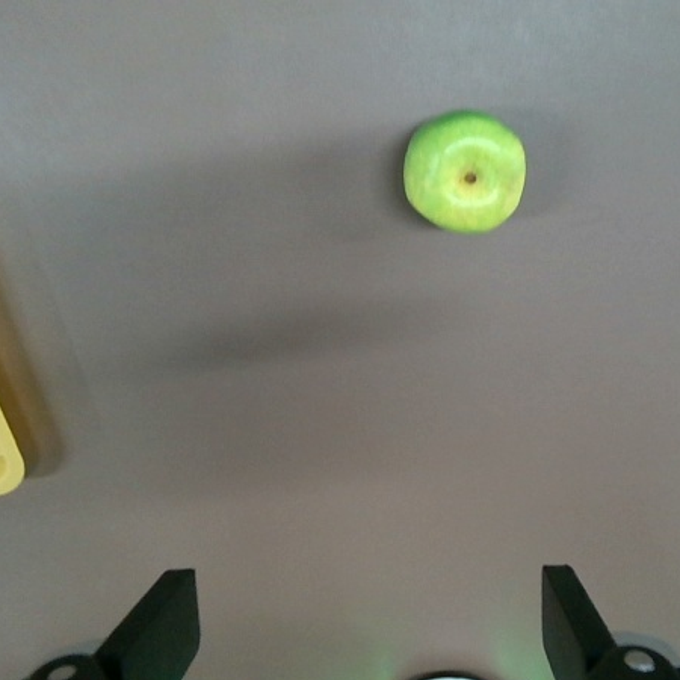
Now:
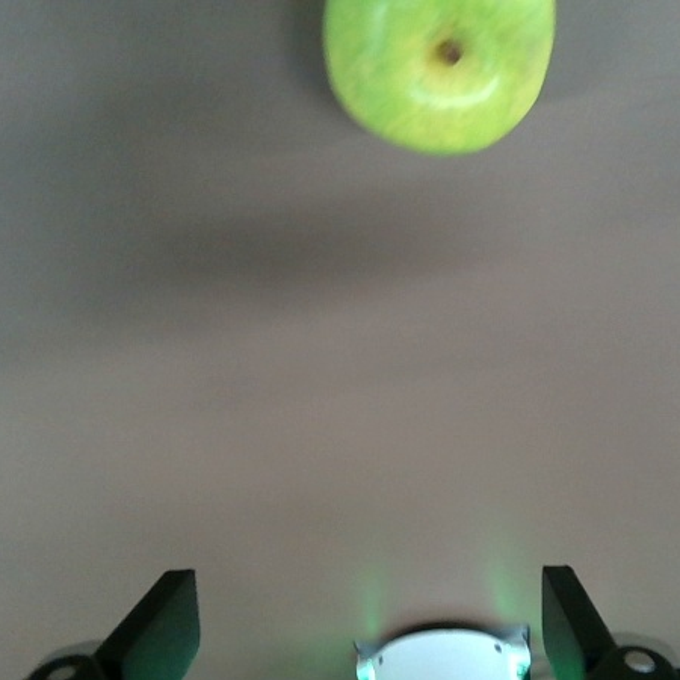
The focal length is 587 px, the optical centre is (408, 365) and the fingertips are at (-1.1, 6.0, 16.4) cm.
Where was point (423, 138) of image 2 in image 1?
[455, 220]
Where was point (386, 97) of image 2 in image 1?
[436, 198]
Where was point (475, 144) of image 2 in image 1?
[483, 225]
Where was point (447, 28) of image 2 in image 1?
[470, 166]
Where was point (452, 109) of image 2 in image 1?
[471, 206]
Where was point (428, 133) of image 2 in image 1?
[458, 218]
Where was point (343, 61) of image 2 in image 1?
[415, 180]
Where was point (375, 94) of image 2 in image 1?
[431, 196]
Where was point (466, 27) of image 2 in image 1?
[479, 166]
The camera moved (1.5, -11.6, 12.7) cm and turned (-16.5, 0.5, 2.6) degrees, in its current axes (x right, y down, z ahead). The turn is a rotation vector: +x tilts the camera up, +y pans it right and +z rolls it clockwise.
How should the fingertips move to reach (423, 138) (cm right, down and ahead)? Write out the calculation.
In image 1: (455, 220)
Lens distortion: small
Without the rotation = (455, 220) rotated by (16.5, -0.5, -2.6) degrees = (444, 19)
Shift in y = 19 - 138 = -119 px
Pixels from centre = 19 - 365 = -346 px
Depth = (focal length * move down - pixels from centre * move ahead) / shift = (587 * (-11.6) - (-346) * 12.7) / (-119) = (-6809.2 - (-4394.2)) / (-119) = -2415 / (-119) = 20.3 cm
Right of the camera = (x - centre x) * depth / focal length = (423 - 408) * 20.3 / 587 = 0.5 cm
Down from the camera = (y - centre y) * depth / focal length = (138 - 365) * 20.3 / 587 = -7.9 cm
From the fingertips = (right, down, depth) - fingertips = (0.5, -7.9, 20.3) - (-1.1, 6.0, 16.4) = (1.6, -13.9, 3.9) cm
Between the fingers? no
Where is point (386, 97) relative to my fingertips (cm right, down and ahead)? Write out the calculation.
In image 1: (436, 198)
Lens distortion: small
Without the rotation = (436, 198) rotated by (16.5, -0.5, -2.6) degrees = (421, -8)
Shift in y = -8 - 97 = -105 px
Pixels from centre = -8 - 365 = -373 px
Depth = (focal length * move down - pixels from centre * move ahead) / shift = (587 * (-11.6) - (-373) * 12.7) / (-105) = (-6809.2 - (-4737.1)) / (-105) = -2072.1 / (-105) = 19.7 cm
Right of the camera = (x - centre x) * depth / focal length = (386 - 408) * 19.7 / 587 = -0.7 cm
Down from the camera = (y - centre y) * depth / focal length = (97 - 365) * 19.7 / 587 = -9.0 cm
From the fingertips = (right, down, depth) - fingertips = (-0.7, -9.0, 19.7) - (-1.1, 6.0, 16.4) = (0.4, -15.0, 3.3) cm
Between the fingers? no
